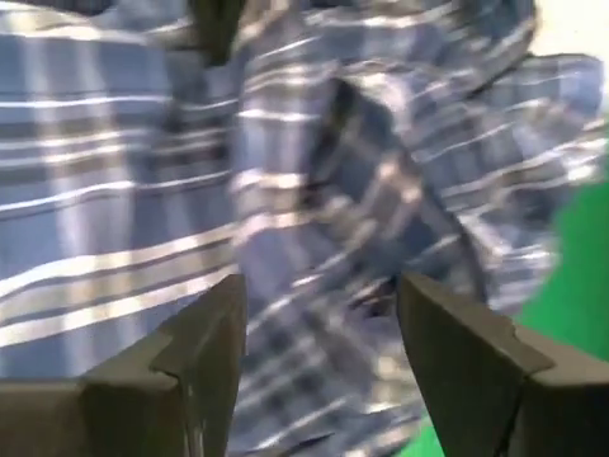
dist the point at <602, 188> to the point at <532, 359>? Measure in centimetres. Round it. Format: JSON -> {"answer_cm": 34}
How far from the camera would you say the point at <420, 335> is? Measure in centimetres. Round it. Format: JSON -> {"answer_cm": 9}
I want to know how far the point at <29, 116> is from the camera. Measure in centimetres. Round it. Format: JSON -> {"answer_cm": 16}
